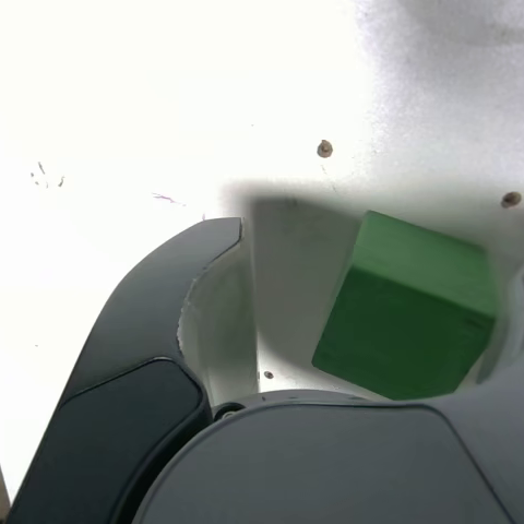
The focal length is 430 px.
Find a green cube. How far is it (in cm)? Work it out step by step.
Pixel: (407, 317)
Opposite edges: (341, 288), (489, 341)
Size in the image = sqrt((489 - 341)^2 + (341 - 288)^2) = 157 px
True size ≈ 4.0 cm
Depth = focal length * true size / size in the image = 430 * 4.0 / 157 = 11.0 cm
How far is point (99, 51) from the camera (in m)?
0.151
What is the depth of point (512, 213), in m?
0.130
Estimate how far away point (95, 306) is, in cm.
21.9
